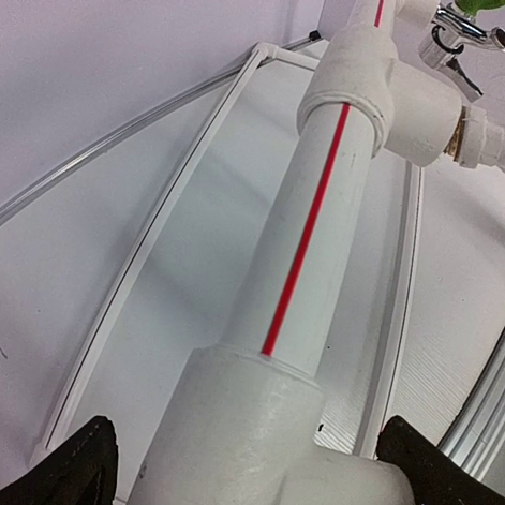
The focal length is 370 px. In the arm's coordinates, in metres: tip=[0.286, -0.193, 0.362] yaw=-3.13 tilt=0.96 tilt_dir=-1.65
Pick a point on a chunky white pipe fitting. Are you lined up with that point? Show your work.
Chunky white pipe fitting: pixel (233, 450)
Spot straight below the gripper: (252, 436)
Offset right in the image ≈ -0.007 m
Offset up in the image ≈ -0.003 m
Image right, in the arm's axes = (cos(yaw), sin(yaw)) = (cos(-3.13), sin(-3.13)) = (-1.000, -0.012)
Image up, in the arm's axes = (-sin(yaw), cos(yaw)) = (0.012, -1.000)
Move = offset right × image right + offset up × image up = -0.007 × (-1.000, -0.012) + (-0.003) × (0.012, -1.000) = (0.007, 0.003) m
New position = tip + move = (0.286, -0.193) + (0.007, 0.003) = (0.293, -0.190) m
Distance to move = √(0.007² + 0.003²) = 0.008 m
Lined up (within 0.02 m)? 0.008 < 0.02, so yes
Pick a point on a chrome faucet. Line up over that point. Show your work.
Chrome faucet: pixel (455, 29)
Spot straight below the gripper: (252, 436)
Offset right in the image ≈ 0.151 m
Offset up in the image ≈ 0.245 m
Image right, in the arm's axes = (cos(yaw), sin(yaw)) = (cos(-3.13), sin(-3.13)) = (-1.000, -0.012)
Image up, in the arm's axes = (-sin(yaw), cos(yaw)) = (0.012, -1.000)
Move = offset right × image right + offset up × image up = 0.151 × (-1.000, -0.012) + 0.245 × (0.012, -1.000) = (-0.148, -0.247) m
New position = tip + move = (0.286, -0.193) + (-0.148, -0.247) = (0.138, -0.440) m
Distance to move = √((-0.148)² + (-0.247)²) = 0.288 m
Lined up before moving (within 0.02 m)? 0.288 ≥ 0.02, so no
